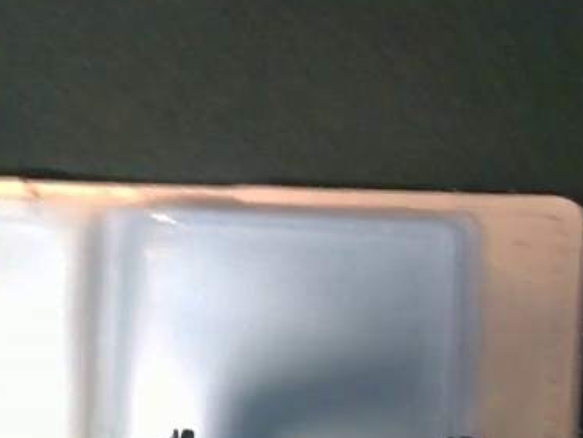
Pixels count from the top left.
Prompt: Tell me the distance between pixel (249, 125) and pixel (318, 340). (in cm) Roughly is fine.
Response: 4 cm

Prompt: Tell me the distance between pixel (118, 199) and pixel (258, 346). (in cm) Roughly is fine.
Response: 4 cm

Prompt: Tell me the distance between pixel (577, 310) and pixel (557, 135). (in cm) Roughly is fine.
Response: 3 cm

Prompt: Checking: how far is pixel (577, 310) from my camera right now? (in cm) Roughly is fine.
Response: 10 cm

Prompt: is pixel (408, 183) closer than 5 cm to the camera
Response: no

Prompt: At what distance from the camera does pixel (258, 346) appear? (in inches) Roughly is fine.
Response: 4 in

